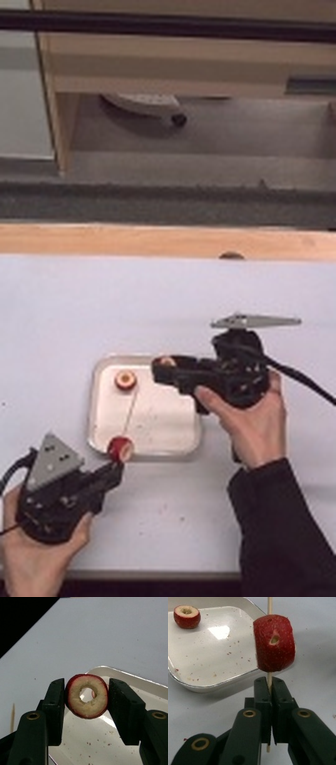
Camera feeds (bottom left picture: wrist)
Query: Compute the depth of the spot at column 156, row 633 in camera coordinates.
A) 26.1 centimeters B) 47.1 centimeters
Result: A
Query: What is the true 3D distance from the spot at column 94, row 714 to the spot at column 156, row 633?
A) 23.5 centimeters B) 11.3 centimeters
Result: A
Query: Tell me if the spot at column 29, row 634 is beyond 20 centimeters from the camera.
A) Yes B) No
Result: A
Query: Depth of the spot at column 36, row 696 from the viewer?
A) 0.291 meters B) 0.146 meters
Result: A
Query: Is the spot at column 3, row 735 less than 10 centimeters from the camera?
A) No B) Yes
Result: A
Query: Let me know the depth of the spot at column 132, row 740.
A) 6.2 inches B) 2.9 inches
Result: B
